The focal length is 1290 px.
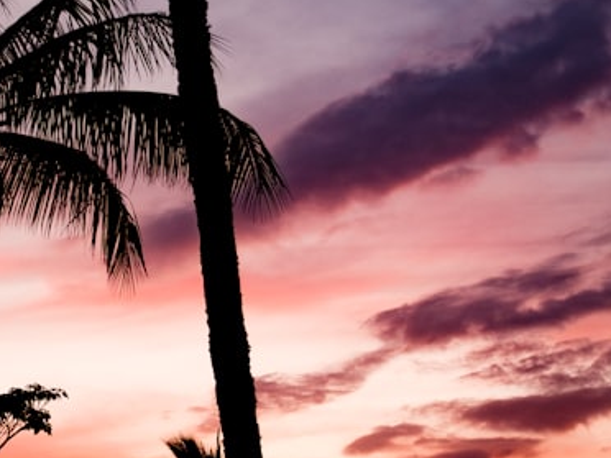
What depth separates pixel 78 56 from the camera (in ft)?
46.1

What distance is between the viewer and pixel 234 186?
12289mm

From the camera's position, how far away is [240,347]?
756cm

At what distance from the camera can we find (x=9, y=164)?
14.4 metres

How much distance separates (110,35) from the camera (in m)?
14.2

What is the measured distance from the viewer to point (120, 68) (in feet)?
46.6

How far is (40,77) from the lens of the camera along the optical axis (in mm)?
14046

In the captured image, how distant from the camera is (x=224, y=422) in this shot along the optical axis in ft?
24.3

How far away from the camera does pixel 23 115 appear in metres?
14.0
